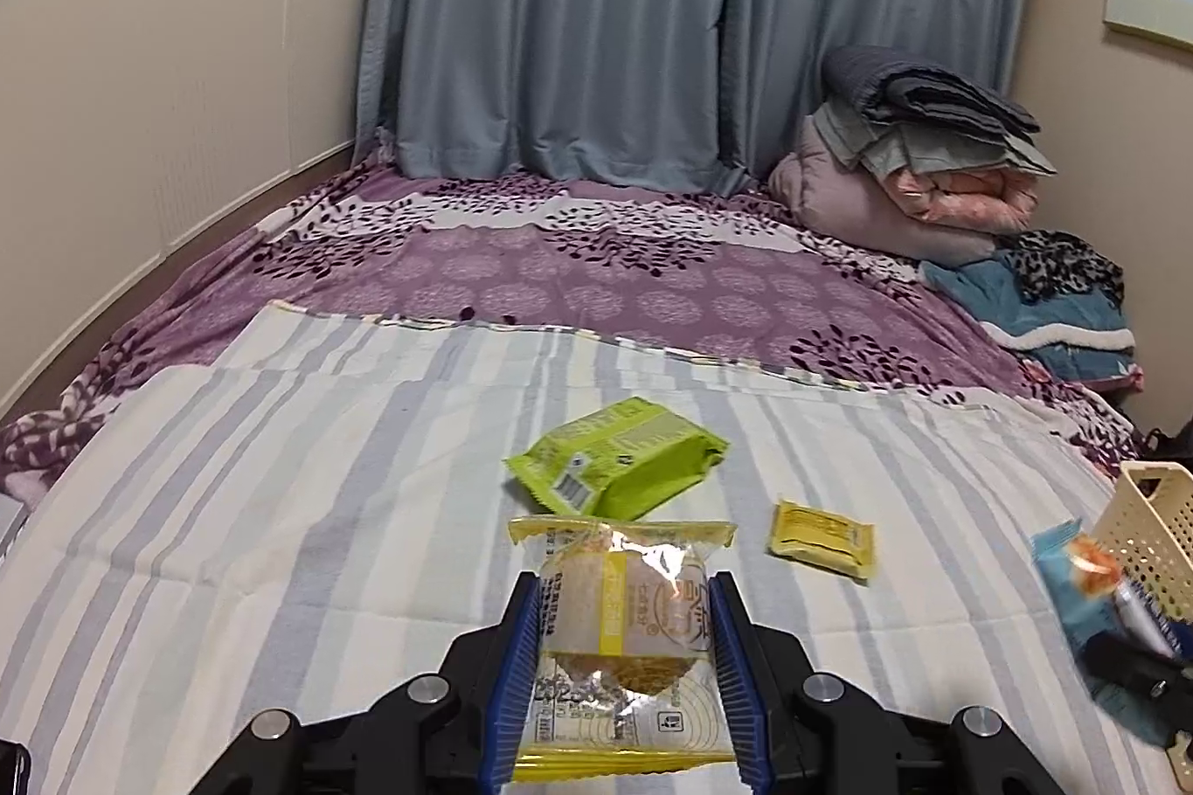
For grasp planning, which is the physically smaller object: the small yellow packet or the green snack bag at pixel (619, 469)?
the small yellow packet

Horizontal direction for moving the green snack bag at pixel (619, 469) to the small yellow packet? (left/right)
right

